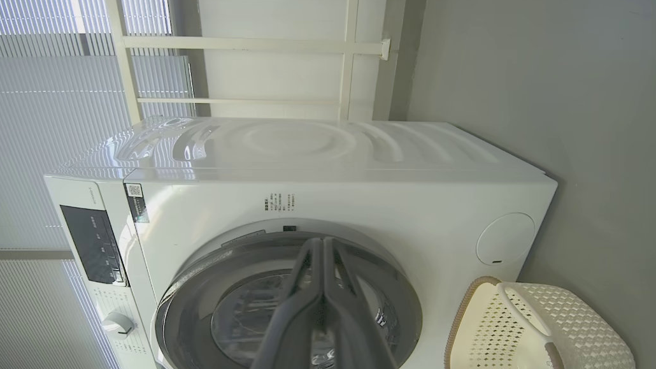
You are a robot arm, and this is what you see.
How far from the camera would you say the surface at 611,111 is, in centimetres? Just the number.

43.3

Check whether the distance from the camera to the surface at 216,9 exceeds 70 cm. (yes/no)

yes

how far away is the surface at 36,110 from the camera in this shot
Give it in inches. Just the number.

44.6

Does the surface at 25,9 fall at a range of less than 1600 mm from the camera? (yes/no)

yes

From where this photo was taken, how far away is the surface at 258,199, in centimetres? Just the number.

43.7

